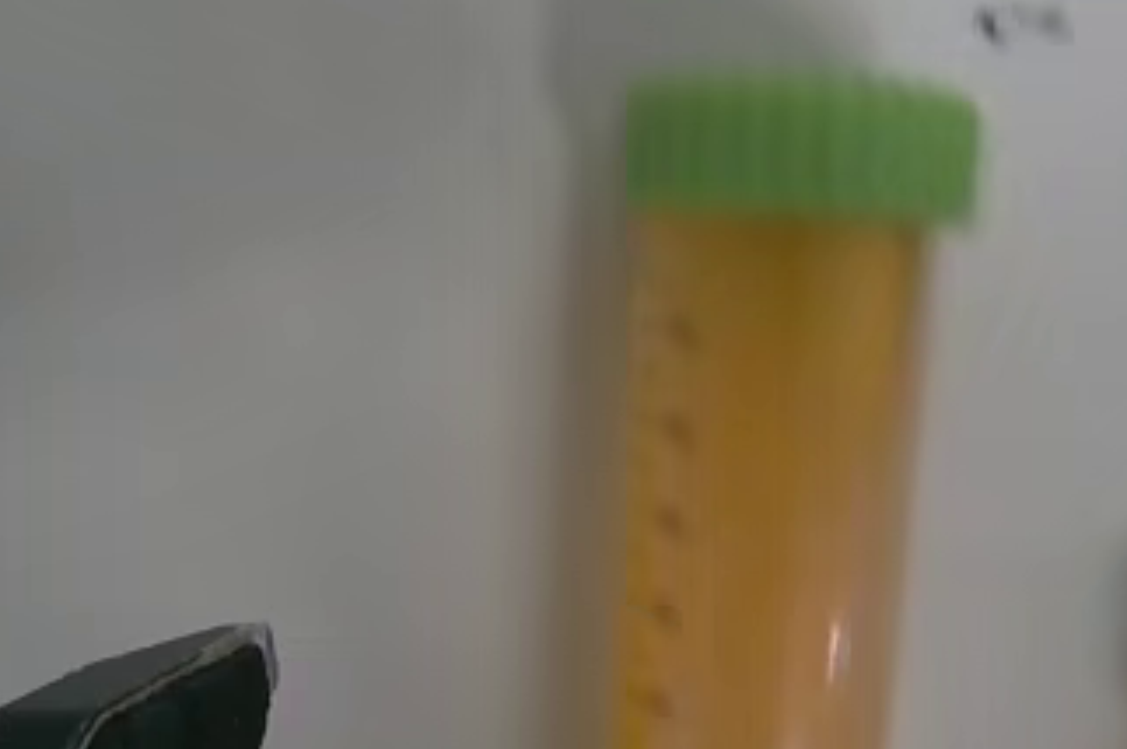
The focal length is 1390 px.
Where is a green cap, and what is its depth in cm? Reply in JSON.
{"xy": [848, 148], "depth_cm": 12.0}
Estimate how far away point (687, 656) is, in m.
0.135
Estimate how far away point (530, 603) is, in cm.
14.9
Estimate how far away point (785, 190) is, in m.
0.121
